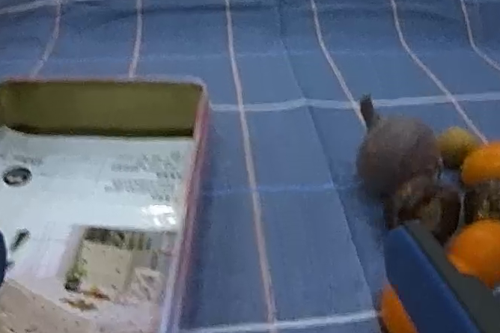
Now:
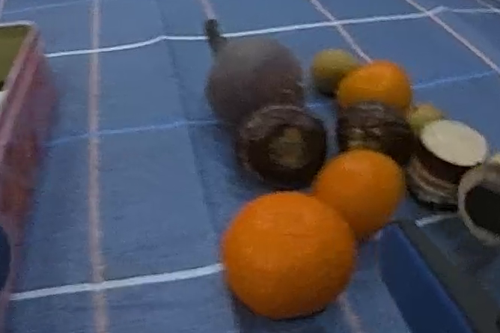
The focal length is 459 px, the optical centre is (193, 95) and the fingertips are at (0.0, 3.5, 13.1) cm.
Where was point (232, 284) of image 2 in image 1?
[386, 327]
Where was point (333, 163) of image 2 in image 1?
[466, 230]
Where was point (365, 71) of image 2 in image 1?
[485, 150]
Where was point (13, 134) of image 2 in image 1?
[199, 186]
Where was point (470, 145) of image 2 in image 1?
out of view
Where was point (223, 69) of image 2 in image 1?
[377, 143]
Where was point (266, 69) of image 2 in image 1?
[416, 147]
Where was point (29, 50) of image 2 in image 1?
[204, 108]
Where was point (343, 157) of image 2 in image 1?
[474, 226]
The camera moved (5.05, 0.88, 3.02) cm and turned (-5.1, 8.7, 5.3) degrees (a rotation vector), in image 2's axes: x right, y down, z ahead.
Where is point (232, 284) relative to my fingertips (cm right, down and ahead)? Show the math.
Same point in image 1: (386, 327)
Lens distortion: too large to triangulate
Depth: about 14.6 cm
Right of the camera: about 1.3 cm
Down from the camera: about 6.4 cm
From the fingertips = (right, down, depth) - fingertips = (1.3, 6.4, 14.6) - (0.0, 3.5, 13.1) = (1.3, 2.9, 1.5) cm
If I closed now, would that point be between the fingertips? no
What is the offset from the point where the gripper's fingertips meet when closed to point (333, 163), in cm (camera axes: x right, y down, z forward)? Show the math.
Same point in image 1: (466, 230)
Lens distortion: too large to triangulate
Depth: about 17.6 cm
Right of the camera: about 5.6 cm
Down from the camera: about 2.7 cm
From the fingertips = (right, down, depth) - fingertips = (5.6, 2.7, 17.6) - (0.0, 3.5, 13.1) = (5.6, -0.8, 4.5) cm
If I closed now, would that point be between the fingertips? no
